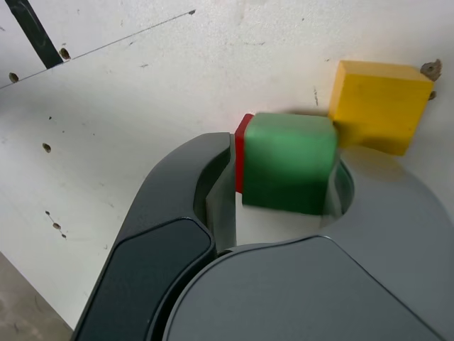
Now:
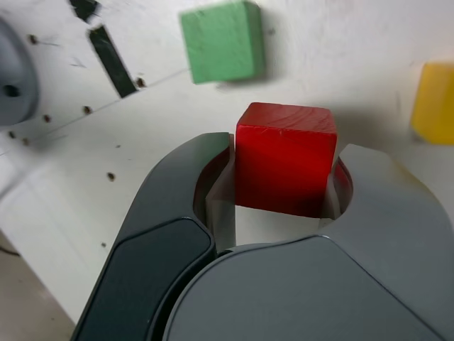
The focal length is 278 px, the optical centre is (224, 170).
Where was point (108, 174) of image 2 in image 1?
[44, 145]
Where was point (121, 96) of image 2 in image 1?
[47, 67]
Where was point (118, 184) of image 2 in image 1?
[54, 155]
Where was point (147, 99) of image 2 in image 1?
[74, 72]
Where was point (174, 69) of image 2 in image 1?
[97, 43]
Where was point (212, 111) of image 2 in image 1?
[139, 90]
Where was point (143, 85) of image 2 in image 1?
[69, 57]
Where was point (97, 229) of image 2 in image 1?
[40, 197]
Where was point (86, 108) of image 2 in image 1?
[13, 75]
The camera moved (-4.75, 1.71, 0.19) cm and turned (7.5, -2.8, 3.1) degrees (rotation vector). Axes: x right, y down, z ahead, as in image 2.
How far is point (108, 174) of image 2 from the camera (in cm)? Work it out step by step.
Same point in image 1: (44, 145)
Lens distortion: small
Without the rotation = (44, 145) rotated by (-7.5, 2.8, -3.1) degrees = (63, 191)
Shift in x = 63 - 108 = -45 px
Pixels from centre = 63 - 224 = -161 px
Depth = (focal length * move right - pixels from centre * move ahead) / shift = (278 * (-4.75) - (-161) * 0.19) / (-45) = (-1320.5 - (-30.59)) / (-45) = -1289.91 / (-45) = 28.7 cm
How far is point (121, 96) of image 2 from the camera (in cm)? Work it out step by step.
Same point in image 1: (47, 67)
Lens distortion: small
Without the rotation = (47, 67) rotated by (-7.5, 2.8, -3.1) degrees = (67, 118)
Shift in x = 67 - 121 = -54 px
Pixels from centre = 67 - 224 = -157 px
Depth = (focal length * move right - pixels from centre * move ahead) / shift = (278 * (-4.75) - (-157) * 0.19) / (-54) = (-1320.5 - (-29.83)) / (-54) = -1290.67 / (-54) = 23.9 cm
